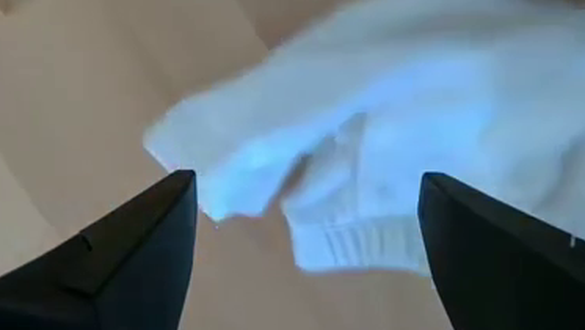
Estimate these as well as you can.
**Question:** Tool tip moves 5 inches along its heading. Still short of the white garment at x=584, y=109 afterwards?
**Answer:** Nope

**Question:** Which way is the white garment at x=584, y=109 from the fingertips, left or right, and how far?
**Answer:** About 0.113 metres to the right.

